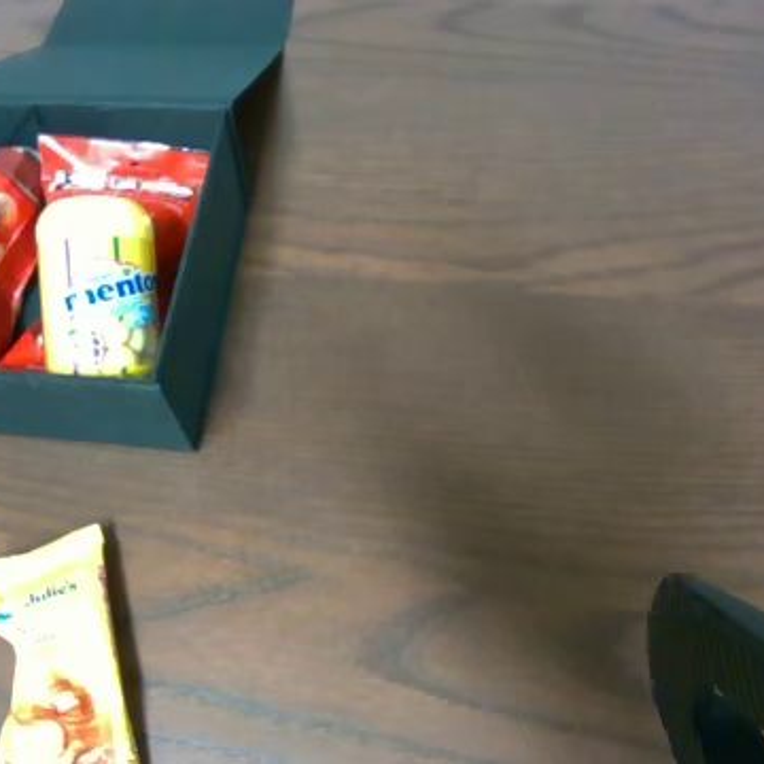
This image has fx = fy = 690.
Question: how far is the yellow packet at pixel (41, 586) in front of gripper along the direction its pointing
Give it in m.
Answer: Something like 0.176 metres.

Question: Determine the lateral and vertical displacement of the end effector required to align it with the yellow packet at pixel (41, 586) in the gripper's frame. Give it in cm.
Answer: It's 12.3 centimetres to the left and 14.8 centimetres down in the gripper's frame.

